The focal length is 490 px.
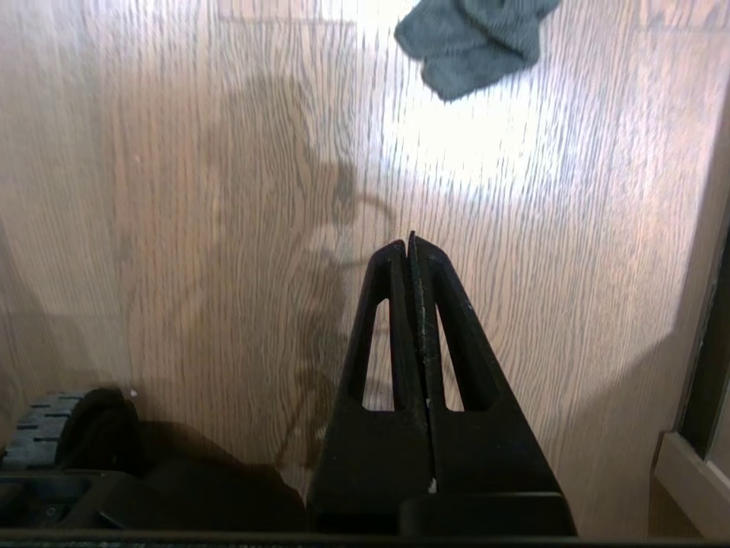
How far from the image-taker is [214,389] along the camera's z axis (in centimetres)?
55.1

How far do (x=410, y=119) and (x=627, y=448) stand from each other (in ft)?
1.459

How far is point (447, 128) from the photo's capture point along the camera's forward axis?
0.471 meters

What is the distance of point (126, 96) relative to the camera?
46.6 centimetres

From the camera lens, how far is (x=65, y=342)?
539 millimetres

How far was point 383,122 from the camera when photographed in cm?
47.0

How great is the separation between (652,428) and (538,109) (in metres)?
0.379

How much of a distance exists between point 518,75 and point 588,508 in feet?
1.641

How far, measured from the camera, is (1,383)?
1.822 feet

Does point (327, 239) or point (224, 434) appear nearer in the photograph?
point (327, 239)

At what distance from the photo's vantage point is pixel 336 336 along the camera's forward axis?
0.530m

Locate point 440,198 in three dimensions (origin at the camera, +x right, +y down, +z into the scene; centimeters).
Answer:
(7.4, -7.7, 48.9)

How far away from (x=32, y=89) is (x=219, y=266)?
0.243 m

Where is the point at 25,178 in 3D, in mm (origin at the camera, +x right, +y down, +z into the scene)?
(-345, -97, 489)

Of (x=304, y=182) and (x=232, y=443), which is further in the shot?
(x=232, y=443)

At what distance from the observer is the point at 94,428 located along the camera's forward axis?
48.7 centimetres

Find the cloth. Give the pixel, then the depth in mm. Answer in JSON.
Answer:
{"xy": [469, 38], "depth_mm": 428}
